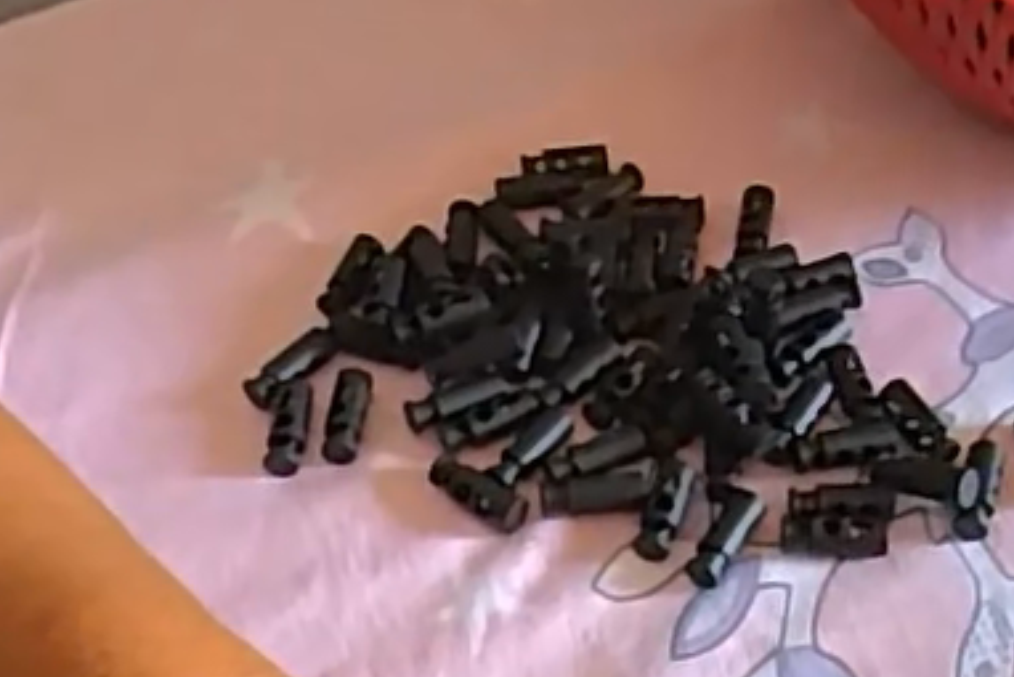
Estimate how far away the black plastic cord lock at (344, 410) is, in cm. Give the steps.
Edges: (358, 367), (335, 465)
True size ≈ 2.4 cm
Size in pixels = √((358 − 335)² + (465 − 367)²) = 101 px
Focal length ≈ 1500 px
Distance from the camera = focal length × true size / size in pixels = 1500 × 2.4 / 101 = 35.6 cm
